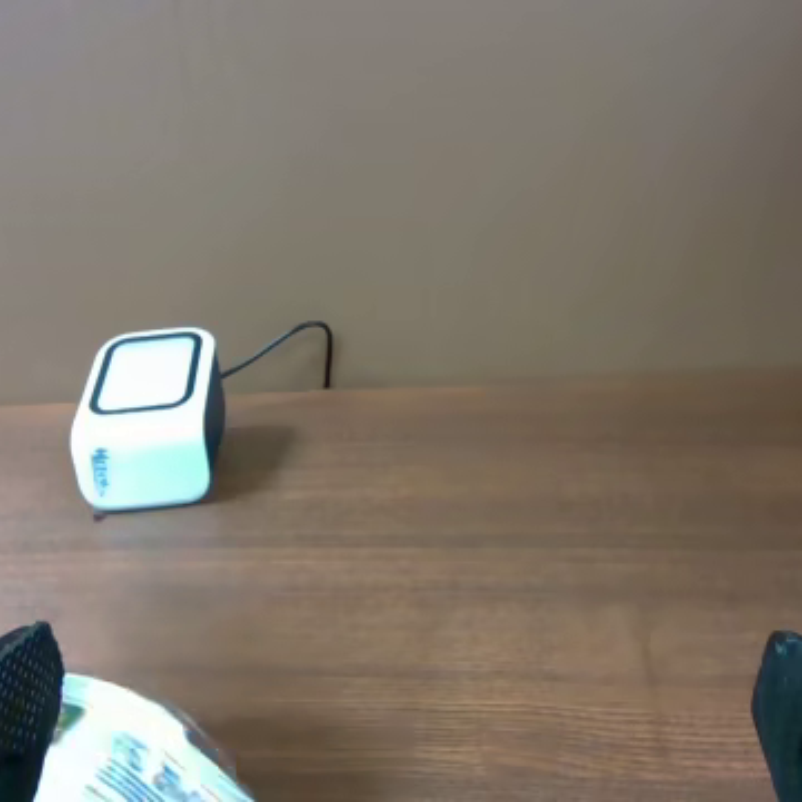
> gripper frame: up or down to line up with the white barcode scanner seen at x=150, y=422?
down
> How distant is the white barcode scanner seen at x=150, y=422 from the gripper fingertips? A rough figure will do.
415 mm
